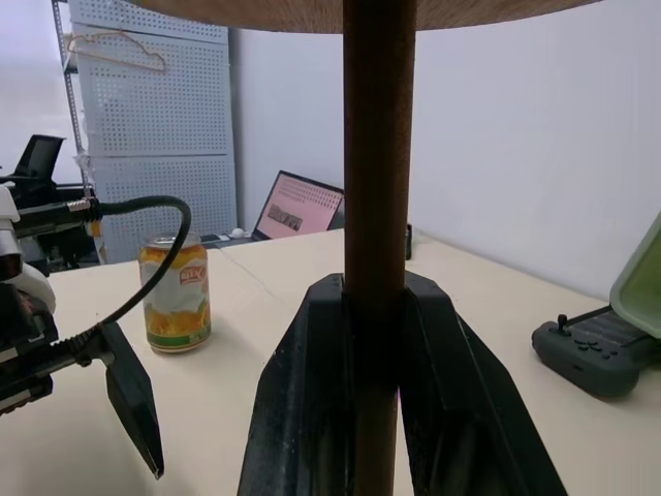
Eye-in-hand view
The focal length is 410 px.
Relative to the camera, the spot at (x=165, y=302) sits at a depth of 0.40 m.
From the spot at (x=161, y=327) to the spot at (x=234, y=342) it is 0.08 m.
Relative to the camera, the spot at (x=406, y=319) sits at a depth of 0.08 m.
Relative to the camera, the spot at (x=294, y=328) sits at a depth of 0.07 m.
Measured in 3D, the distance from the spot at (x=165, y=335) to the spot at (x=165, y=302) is 0.04 m.
